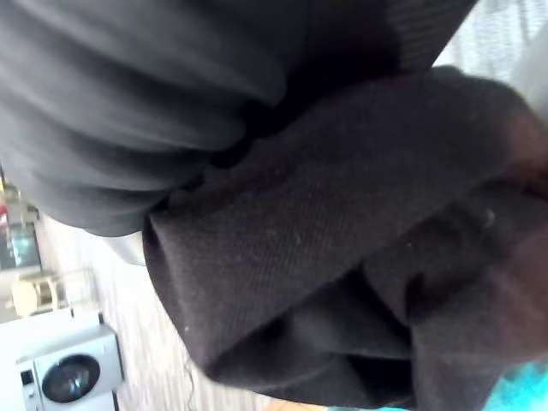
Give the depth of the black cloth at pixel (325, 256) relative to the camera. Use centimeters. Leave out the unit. 5.6
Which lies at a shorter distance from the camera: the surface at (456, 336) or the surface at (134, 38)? surface at (134, 38)
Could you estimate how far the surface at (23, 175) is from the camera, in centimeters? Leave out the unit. 7.5
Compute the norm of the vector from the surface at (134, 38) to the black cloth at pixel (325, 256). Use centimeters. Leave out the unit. 5.0
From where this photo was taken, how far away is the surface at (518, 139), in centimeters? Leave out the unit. 5.6
